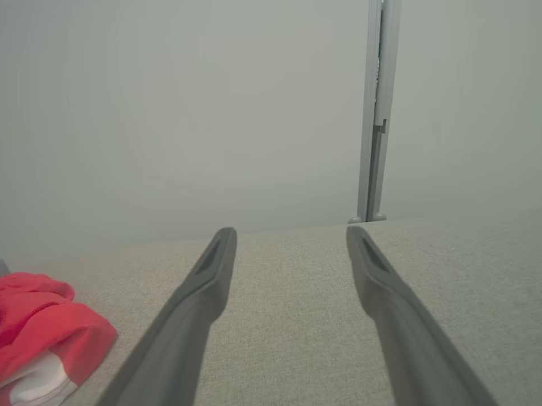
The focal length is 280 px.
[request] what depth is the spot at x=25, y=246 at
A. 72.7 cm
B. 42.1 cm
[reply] A.
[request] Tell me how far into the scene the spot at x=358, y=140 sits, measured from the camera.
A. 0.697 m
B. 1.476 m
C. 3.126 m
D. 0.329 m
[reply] A.
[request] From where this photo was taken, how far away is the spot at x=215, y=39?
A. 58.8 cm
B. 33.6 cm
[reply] A.
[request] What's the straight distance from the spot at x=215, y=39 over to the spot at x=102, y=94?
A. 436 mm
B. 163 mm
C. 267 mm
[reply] C.
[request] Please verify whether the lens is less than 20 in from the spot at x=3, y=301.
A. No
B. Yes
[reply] B.
